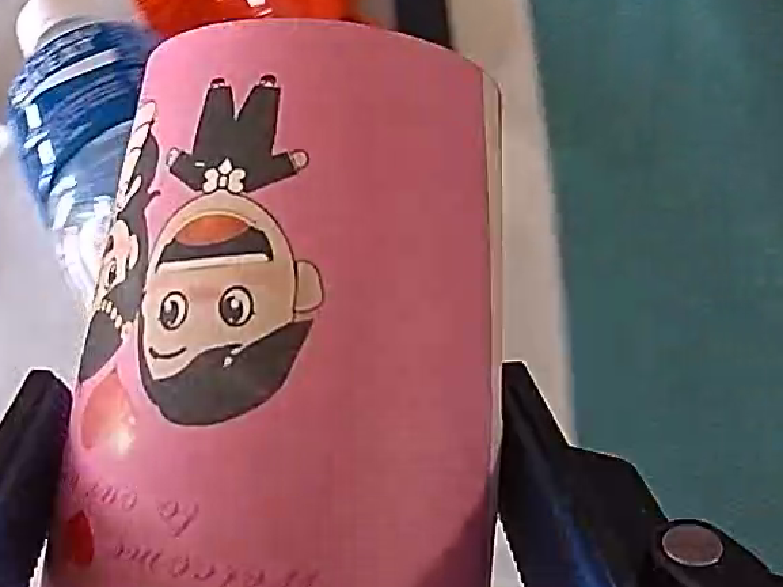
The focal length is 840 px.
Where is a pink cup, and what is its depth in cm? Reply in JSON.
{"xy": [270, 555], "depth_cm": 8.4}
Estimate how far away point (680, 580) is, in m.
0.069
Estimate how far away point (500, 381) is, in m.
0.106
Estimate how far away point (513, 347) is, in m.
0.231
